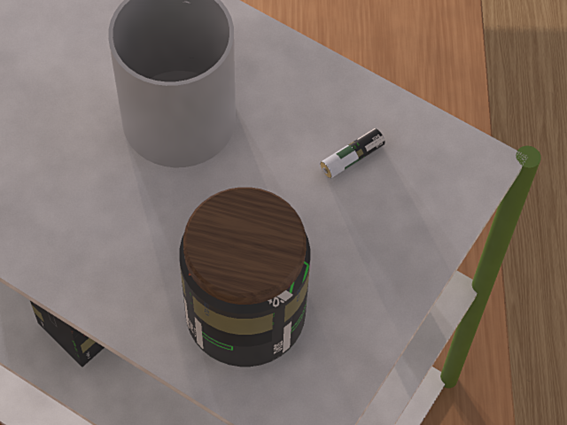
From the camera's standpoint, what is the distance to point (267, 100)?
3.449 feet

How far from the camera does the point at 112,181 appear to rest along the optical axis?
1017 mm

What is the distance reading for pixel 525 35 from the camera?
7.875 ft

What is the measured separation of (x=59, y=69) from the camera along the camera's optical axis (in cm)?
106.0

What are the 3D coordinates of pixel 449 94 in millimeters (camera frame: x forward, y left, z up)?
(1618, -194, 138)

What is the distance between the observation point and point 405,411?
1429mm

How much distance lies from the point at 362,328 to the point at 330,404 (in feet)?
0.199

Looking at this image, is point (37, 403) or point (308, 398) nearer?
point (308, 398)

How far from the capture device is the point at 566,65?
2373mm

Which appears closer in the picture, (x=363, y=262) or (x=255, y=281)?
(x=255, y=281)

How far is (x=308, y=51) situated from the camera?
1072 mm

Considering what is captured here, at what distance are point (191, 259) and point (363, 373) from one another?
16.7cm

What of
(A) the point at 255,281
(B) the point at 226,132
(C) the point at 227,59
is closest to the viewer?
(A) the point at 255,281

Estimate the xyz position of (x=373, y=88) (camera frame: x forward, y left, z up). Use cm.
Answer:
(105.8, -6.9, 9.4)

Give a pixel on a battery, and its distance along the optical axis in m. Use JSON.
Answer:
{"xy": [353, 153], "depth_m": 1.016}

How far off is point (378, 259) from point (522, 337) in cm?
119.9

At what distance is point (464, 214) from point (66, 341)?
14.60 inches

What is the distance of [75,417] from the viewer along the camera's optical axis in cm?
141.9
